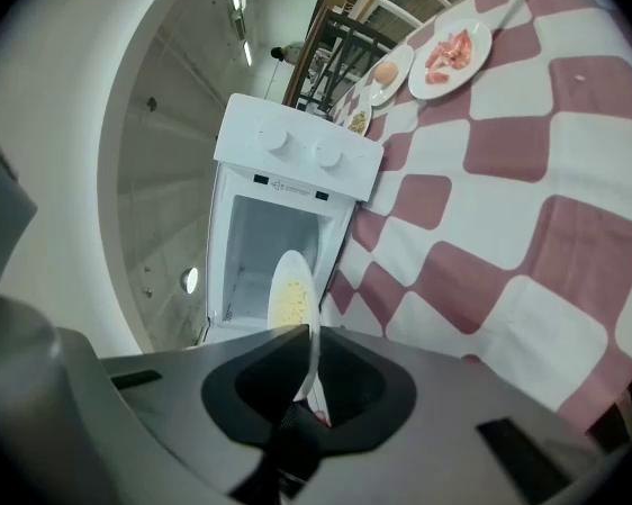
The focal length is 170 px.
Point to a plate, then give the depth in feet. 289,295, 0.6 ft
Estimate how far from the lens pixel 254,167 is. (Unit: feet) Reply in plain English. Looks like 0.7 ft.
